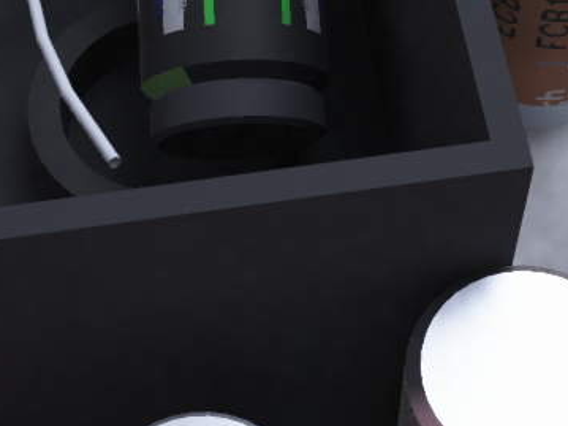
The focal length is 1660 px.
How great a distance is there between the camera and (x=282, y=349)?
1.614ft

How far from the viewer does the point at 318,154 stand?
619 millimetres

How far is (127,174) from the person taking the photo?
2.020 ft

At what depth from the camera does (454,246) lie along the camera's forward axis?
0.451m

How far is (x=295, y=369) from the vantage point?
50.6cm

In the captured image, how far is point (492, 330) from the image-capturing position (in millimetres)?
451

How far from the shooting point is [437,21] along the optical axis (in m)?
0.479

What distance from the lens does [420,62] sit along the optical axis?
522 millimetres

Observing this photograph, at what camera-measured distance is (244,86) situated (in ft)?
1.754
